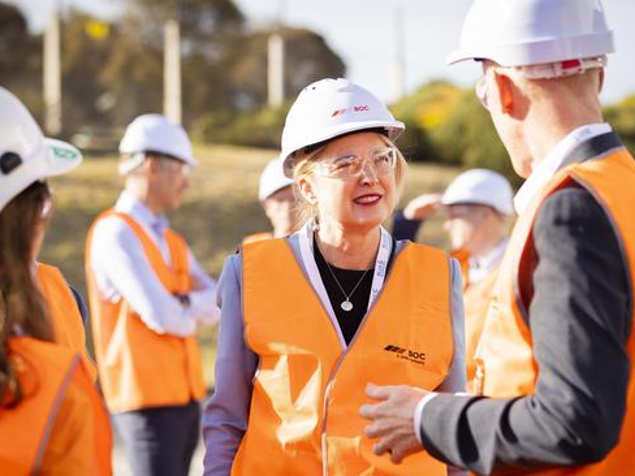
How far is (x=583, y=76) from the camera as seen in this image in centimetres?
222

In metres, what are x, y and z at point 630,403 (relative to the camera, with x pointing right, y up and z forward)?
(0.68, -0.36, 2.09)

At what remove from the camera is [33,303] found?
222 centimetres

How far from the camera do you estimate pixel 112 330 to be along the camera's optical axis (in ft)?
18.0

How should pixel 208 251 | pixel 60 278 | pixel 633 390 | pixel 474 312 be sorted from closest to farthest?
pixel 633 390
pixel 60 278
pixel 474 312
pixel 208 251

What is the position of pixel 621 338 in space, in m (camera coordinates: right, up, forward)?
(0.62, -0.21, 1.97)

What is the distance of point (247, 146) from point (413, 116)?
5073mm

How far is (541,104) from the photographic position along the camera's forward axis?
87.3 inches

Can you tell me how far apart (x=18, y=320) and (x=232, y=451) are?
1.09m

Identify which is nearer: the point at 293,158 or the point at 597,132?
the point at 597,132

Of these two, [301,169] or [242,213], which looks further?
[242,213]

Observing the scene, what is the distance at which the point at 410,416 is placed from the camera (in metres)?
2.23

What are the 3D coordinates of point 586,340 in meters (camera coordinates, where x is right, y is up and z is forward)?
(0.53, -0.20, 1.92)

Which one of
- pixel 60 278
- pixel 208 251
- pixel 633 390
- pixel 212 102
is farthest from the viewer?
pixel 212 102

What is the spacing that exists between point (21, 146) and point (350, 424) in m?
1.28

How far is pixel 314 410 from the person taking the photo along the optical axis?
2911mm

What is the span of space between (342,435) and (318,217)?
33.0 inches

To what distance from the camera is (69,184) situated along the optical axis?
2008cm

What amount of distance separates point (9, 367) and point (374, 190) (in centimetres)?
149

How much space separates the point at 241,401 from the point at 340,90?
105 centimetres

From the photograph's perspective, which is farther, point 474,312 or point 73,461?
point 474,312

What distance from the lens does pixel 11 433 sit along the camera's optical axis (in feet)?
6.76

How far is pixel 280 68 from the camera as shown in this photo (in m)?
37.6
